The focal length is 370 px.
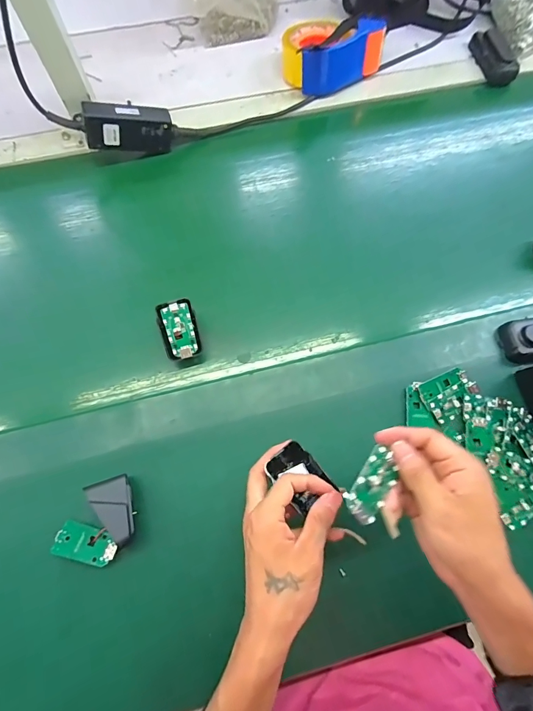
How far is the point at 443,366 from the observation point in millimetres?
440

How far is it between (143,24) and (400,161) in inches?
21.34

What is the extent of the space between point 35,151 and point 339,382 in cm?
56.3

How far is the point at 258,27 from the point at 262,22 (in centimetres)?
1.1

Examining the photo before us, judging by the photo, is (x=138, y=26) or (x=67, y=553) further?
(x=138, y=26)

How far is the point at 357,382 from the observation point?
0.435m

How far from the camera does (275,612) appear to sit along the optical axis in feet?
0.882

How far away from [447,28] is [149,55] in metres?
0.539

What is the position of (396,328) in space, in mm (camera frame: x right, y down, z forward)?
(247, -51, 698)

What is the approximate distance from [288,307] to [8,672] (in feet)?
2.095

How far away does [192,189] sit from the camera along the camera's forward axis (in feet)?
2.161

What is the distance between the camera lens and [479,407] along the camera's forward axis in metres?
0.417

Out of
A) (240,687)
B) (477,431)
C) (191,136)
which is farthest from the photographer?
(191,136)

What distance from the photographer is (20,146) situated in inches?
21.82

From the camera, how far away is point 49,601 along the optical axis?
396 mm

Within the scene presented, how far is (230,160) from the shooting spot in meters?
0.644

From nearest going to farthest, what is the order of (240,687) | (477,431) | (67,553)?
(240,687) → (67,553) → (477,431)

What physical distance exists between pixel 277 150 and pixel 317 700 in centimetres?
76.7

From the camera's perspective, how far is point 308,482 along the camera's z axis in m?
0.319

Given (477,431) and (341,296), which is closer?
(477,431)

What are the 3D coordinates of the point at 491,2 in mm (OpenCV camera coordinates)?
(397, -622, 645)

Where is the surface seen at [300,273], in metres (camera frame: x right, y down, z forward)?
(0.068, -0.162, 0.725)

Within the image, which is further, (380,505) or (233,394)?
(233,394)
